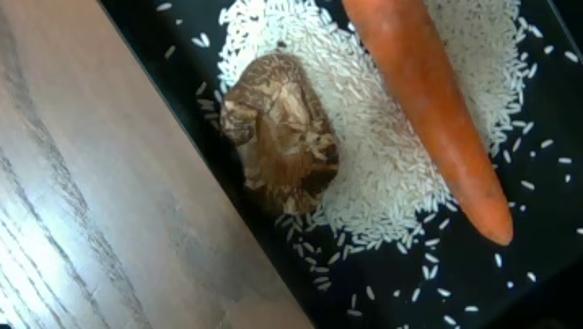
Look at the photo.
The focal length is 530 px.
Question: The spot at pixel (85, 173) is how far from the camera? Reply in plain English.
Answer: I'd say 223mm.

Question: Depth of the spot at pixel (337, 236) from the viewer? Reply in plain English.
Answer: Around 239mm.

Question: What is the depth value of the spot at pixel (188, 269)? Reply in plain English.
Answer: It's roughly 232mm from the lens.

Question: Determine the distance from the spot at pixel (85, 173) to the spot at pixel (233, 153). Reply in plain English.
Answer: About 64mm apart.

